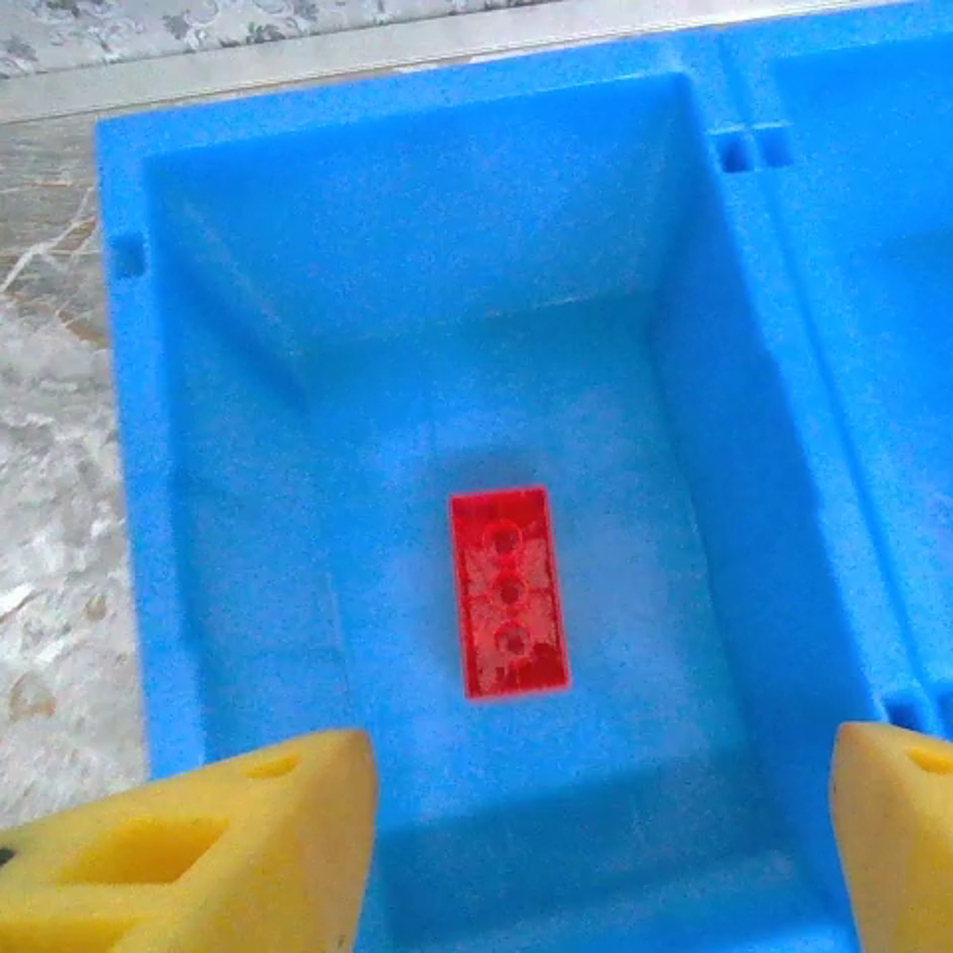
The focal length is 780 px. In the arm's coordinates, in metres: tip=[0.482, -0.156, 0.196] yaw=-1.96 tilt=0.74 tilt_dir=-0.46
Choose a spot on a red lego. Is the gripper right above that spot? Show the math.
Red lego: pixel (503, 537)
Where the gripper would land: (568, 733)
Offset right in the picture ≈ -0.022 m
Offset up in the picture ≈ 0.060 m
Picture right, in the arm's axes = (cos(yaw), sin(yaw)) = (cos(-1.96), sin(-1.96)) = (-0.379, -0.925)
Picture up, in the arm's axes = (-sin(yaw), cos(yaw)) = (0.925, -0.379)
Move = offset right × picture right + offset up × picture up = -0.022 × (-0.379, -0.925) + 0.060 × (0.925, -0.379) = (0.064, -0.002) m
Target = tip + move = (0.482, -0.156) + (0.064, -0.002) = (0.546, -0.158) m
Distance to move = √(0.064² + (-0.002)²) = 0.064 m
Lined up (within 0.02 m)? 0.064 ≥ 0.02, so no
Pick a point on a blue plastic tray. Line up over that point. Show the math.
Blue plastic tray: pixel (828, 308)
Where the gripper would land: (568, 733)
Offset right in the picture ≈ 0.056 m
Offset up in the picture ≈ 0.094 m
Picture right, in the arm's axes = (cos(yaw), sin(yaw)) = (cos(-1.96), sin(-1.96)) = (-0.379, -0.925)
Picture up, in the arm's axes = (-sin(yaw), cos(yaw)) = (0.925, -0.379)
Move = offset right × picture right + offset up × picture up = 0.056 × (-0.379, -0.925) + 0.094 × (0.925, -0.379) = (0.066, -0.087) m
Target = tip + move = (0.482, -0.156) + (0.066, -0.087) = (0.548, -0.243) m
Distance to move = √(0.066² + (-0.087)²) = 0.109 m
Lined up to begin with (within 0.02 m)? 0.109 ≥ 0.02, so no
